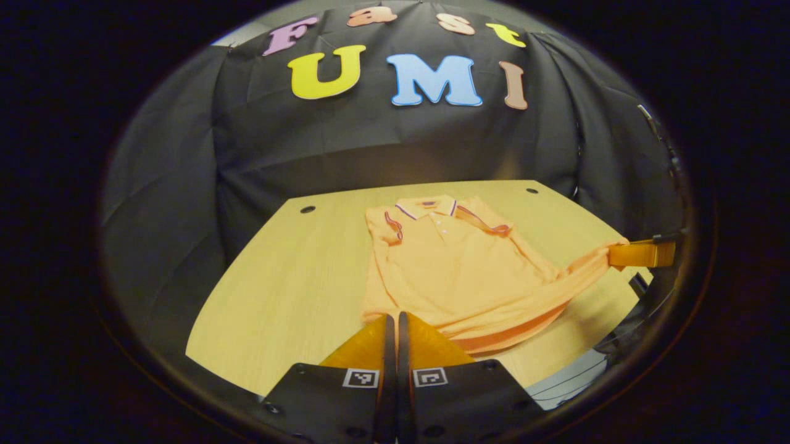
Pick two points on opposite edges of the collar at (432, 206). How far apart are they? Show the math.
Actual size: about 17.7 cm
Edge pixels: (400, 209), (456, 204)
Size in pixels = sqrt((456 - 400)^2 + (209 - 204)^2) = 56 px
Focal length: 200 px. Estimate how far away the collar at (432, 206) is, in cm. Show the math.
Distance = focal length * actual size / size in pixels = 200 * 17.7 / 56 = 63.2 cm
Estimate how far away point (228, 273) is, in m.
0.378
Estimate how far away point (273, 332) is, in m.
0.242
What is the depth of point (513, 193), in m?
0.673
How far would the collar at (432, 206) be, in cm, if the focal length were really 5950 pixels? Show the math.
Distance = focal length * actual size / size in pixels = 5950 * 17.7 / 56 = 1880.6 cm
